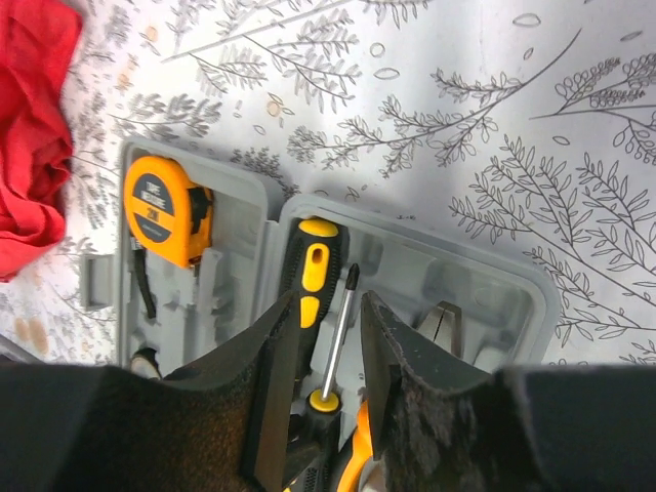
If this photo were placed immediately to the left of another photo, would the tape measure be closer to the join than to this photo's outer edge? no
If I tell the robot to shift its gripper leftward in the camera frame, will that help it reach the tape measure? yes
